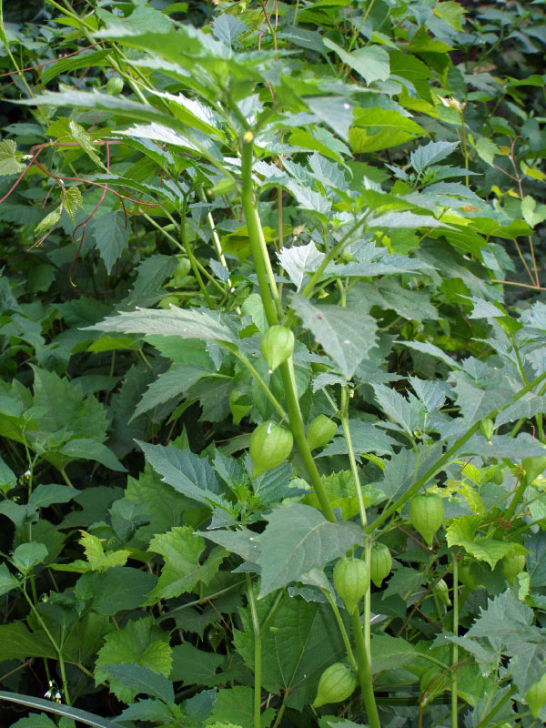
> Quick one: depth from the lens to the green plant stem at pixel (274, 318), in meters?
0.466
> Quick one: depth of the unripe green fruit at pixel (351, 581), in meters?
0.490
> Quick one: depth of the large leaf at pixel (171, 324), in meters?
0.463
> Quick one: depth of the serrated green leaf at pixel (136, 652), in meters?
0.671
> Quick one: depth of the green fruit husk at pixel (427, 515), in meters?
0.528
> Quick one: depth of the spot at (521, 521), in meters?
0.664
